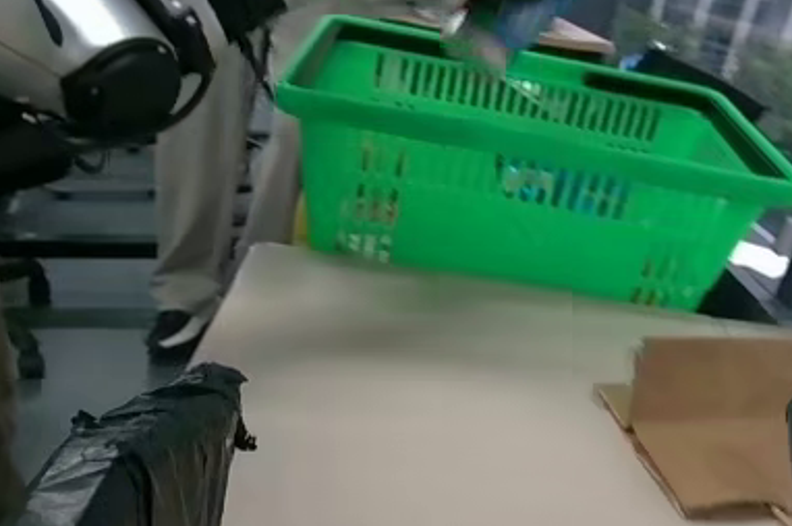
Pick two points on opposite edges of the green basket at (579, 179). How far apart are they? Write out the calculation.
Real size ≈ 31.7 cm
Endpoints: (304, 126), (760, 214)
Size in pixels = √((760 - 304)² + (214 - 126)²) = 464 px
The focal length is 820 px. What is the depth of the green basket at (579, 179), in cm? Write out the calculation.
Distance from the camera = focal length · real size / size in pixels = 820 · 31.7 / 464 = 56.0 cm
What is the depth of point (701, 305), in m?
0.663
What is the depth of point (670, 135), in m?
0.742
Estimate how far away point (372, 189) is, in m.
0.576
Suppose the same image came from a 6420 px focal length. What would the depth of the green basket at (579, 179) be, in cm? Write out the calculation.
Distance from the camera = focal length · real size / size in pixels = 6420 · 31.7 / 464 = 438.6 cm
